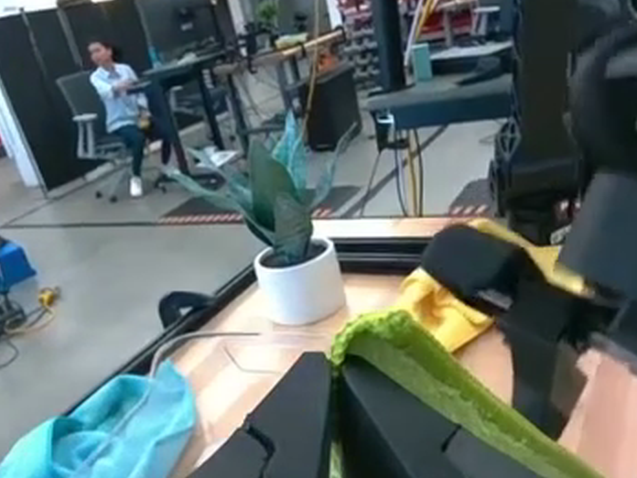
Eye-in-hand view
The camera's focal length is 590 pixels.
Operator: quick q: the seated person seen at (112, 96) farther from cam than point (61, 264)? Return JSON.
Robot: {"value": true}
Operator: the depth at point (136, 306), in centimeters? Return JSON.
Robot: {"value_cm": 275.2}
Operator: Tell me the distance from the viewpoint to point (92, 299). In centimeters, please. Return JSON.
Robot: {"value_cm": 295.6}
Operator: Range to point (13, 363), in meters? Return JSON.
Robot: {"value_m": 2.479}
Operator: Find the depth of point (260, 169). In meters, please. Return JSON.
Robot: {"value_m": 0.620}
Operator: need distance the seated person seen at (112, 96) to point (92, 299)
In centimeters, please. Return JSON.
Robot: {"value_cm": 199.4}
